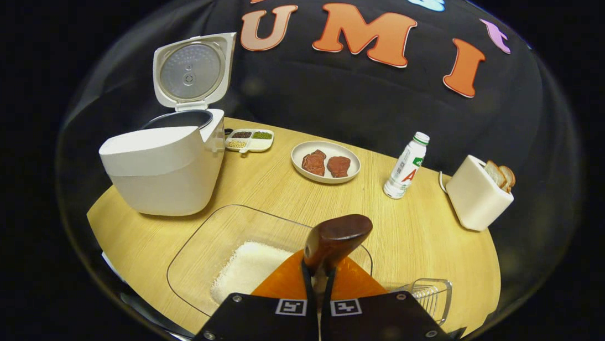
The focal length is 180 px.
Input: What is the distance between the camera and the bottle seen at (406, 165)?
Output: about 362 mm
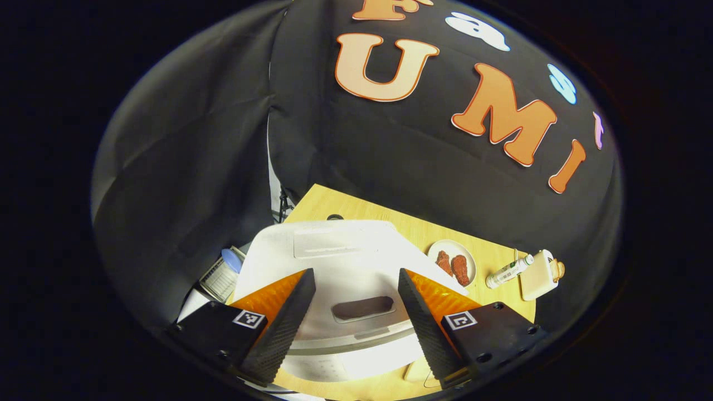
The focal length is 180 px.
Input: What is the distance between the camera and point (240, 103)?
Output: about 442 mm
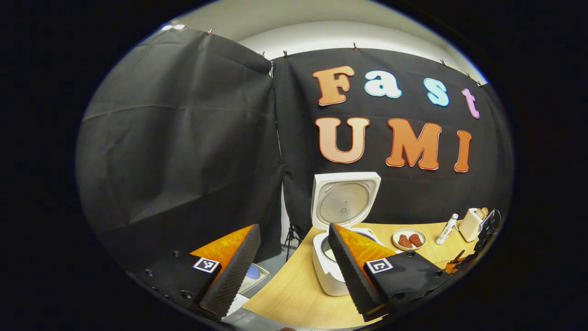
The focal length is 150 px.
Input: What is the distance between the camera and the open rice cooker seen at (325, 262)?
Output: about 342 mm
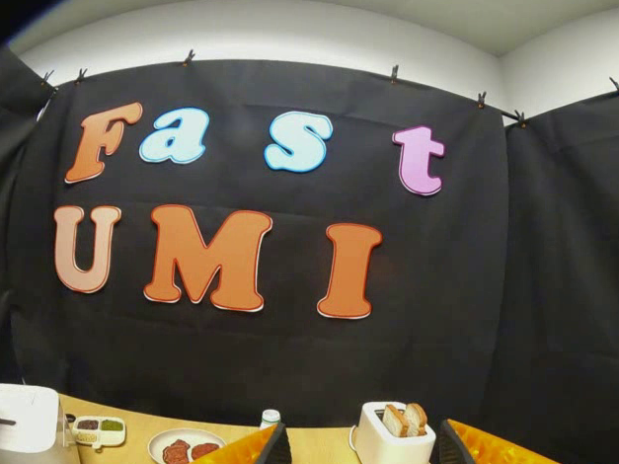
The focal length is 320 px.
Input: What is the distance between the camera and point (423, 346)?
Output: about 888 mm
